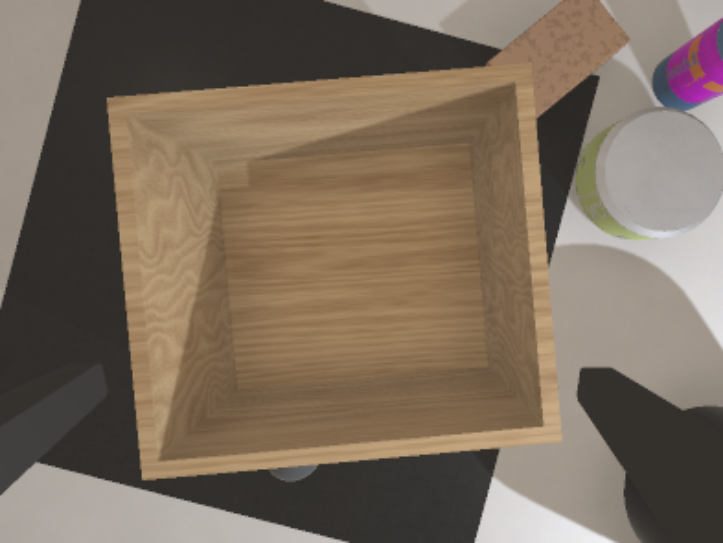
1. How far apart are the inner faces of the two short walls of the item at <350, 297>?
177 mm.
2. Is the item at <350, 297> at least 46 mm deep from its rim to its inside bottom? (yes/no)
Yes.
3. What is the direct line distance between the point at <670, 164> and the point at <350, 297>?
226 mm.
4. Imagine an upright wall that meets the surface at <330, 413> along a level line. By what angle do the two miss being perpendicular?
90°.
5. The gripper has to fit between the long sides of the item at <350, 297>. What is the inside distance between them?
158 mm.
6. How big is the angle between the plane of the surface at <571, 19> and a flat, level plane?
0°.
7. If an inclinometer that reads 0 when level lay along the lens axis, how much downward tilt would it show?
86°.
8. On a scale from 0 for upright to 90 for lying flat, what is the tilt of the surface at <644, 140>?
90°.
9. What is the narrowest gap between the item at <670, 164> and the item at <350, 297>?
66 mm.
